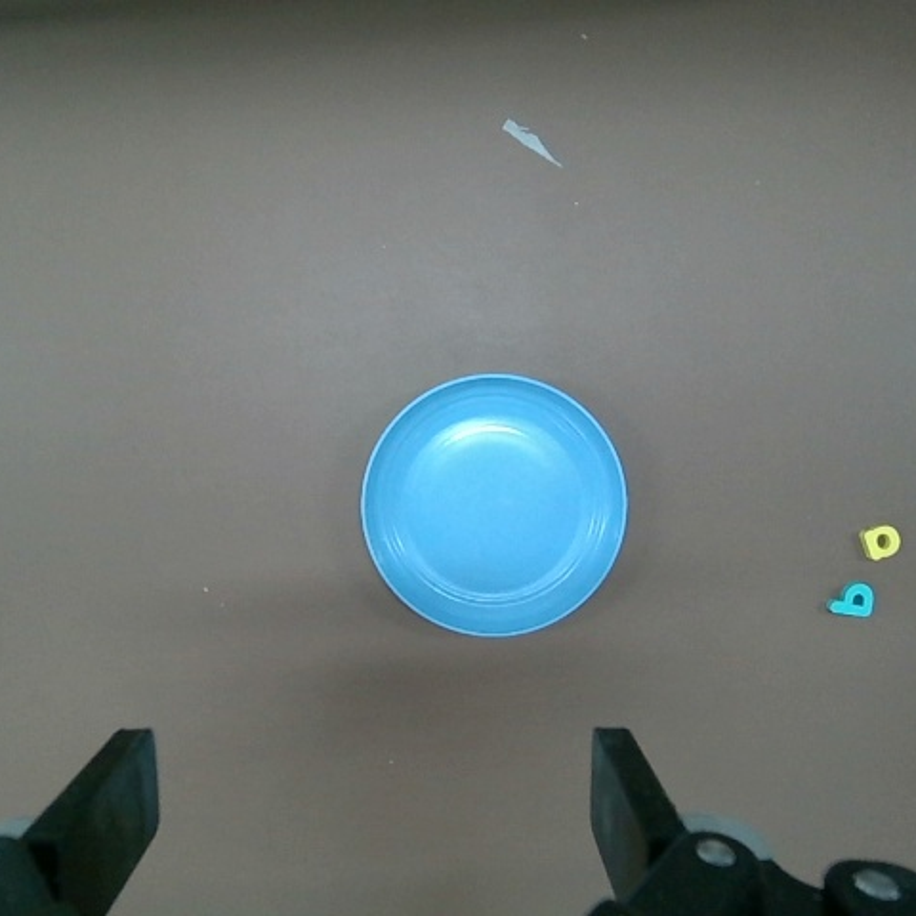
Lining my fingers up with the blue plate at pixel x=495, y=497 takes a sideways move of 7 centimeters right.
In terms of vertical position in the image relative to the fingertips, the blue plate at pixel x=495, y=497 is further up.
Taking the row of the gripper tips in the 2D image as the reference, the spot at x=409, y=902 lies below it.
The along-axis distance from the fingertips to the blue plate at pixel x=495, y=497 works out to 41 centimeters.
